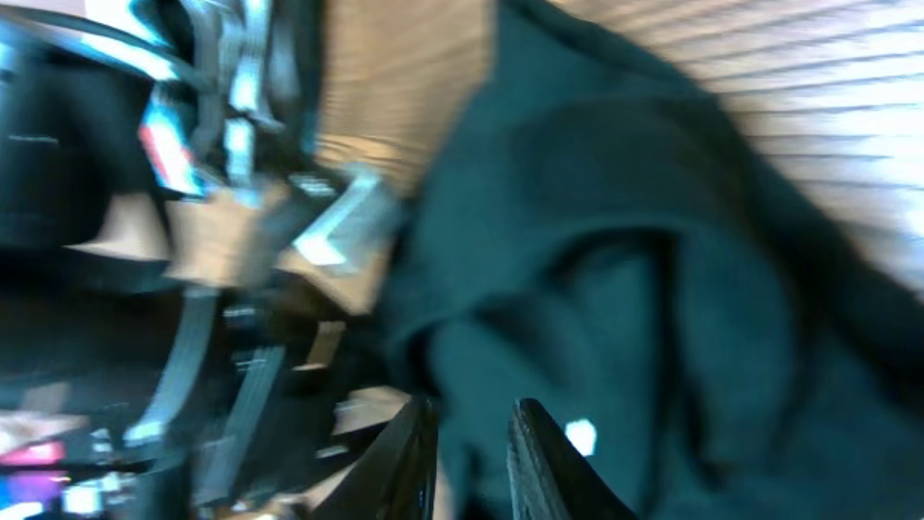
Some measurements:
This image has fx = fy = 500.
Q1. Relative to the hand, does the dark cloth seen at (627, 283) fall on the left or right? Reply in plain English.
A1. Right!

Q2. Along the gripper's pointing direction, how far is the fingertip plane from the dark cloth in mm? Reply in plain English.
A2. Approx. 67 mm.

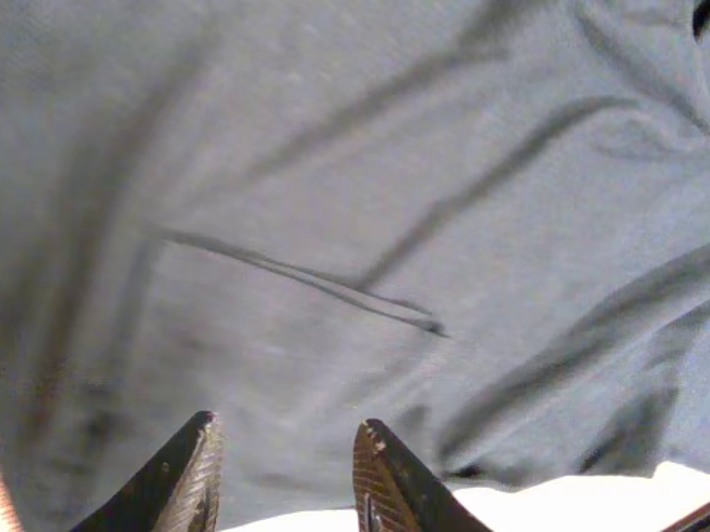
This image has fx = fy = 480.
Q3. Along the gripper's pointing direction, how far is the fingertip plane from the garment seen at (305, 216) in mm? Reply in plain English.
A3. Approx. 146 mm.

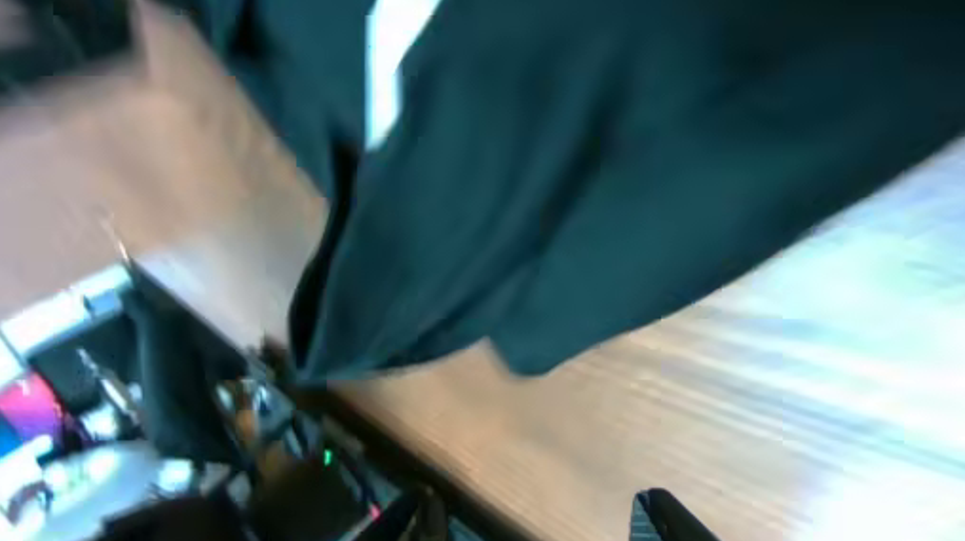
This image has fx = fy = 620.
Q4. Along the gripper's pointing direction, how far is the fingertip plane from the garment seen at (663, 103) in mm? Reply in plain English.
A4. Approx. 83 mm.

